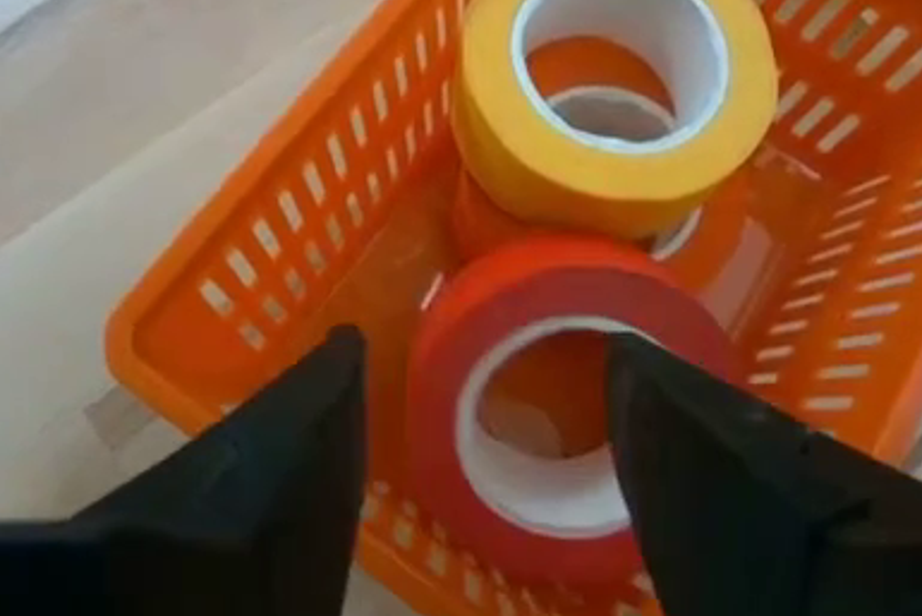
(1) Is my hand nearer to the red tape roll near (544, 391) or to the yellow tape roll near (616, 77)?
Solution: the red tape roll
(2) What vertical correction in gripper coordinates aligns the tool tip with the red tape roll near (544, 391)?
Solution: 2.6 cm down
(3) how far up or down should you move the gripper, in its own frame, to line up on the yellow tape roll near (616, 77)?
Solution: 3.0 cm up
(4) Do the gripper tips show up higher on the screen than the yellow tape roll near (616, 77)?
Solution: no
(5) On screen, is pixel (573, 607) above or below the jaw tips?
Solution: below
